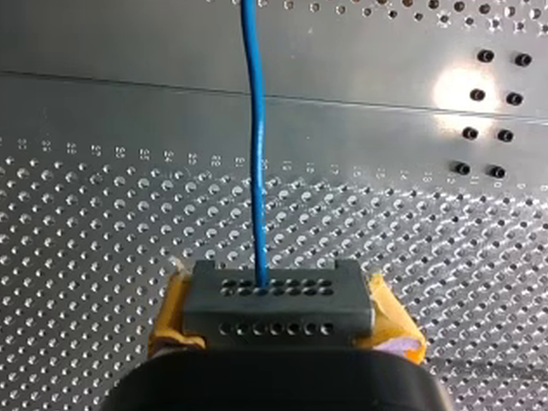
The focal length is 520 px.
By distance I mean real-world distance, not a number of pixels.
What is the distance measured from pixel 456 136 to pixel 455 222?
76 mm

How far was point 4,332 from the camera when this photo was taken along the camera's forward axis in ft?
1.577

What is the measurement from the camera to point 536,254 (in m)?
0.467

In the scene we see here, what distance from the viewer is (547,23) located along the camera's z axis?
412 mm

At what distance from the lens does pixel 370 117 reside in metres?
0.431

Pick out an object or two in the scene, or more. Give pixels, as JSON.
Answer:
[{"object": "cable", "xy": [254, 127]}]

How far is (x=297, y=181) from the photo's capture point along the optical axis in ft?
1.460

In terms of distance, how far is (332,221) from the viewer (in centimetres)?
45.6

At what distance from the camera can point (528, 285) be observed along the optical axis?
476mm

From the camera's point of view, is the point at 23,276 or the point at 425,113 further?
the point at 23,276

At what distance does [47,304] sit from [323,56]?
0.328 m

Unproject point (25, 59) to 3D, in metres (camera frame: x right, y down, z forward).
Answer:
(-0.196, -0.115, 0.414)

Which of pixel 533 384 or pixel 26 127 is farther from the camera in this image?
pixel 533 384

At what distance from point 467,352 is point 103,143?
1.252 ft

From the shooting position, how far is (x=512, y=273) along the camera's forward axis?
47.2 centimetres

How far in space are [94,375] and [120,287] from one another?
0.316 feet

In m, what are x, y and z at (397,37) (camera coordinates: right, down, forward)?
(0.097, -0.131, 0.414)

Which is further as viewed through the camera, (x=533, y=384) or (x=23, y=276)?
(x=533, y=384)
